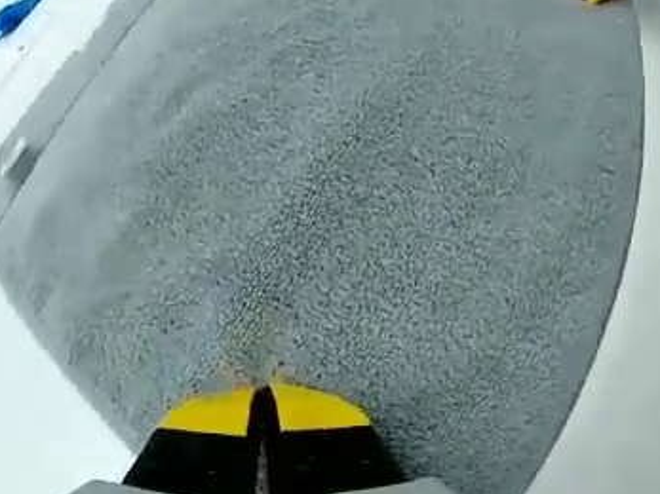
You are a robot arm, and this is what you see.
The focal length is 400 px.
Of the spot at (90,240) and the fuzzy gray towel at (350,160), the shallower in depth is the fuzzy gray towel at (350,160).
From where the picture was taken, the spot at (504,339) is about 10.7 centimeters away.
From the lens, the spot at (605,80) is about 12.3 centimeters away.
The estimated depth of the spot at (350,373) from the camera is 11.6 centimeters.
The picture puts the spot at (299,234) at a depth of 13.5 centimeters.
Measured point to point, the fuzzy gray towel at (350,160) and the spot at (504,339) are 7.9 centimeters apart.
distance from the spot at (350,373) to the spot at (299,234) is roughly 4.9 centimeters
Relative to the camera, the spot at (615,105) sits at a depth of 11.8 centimeters.
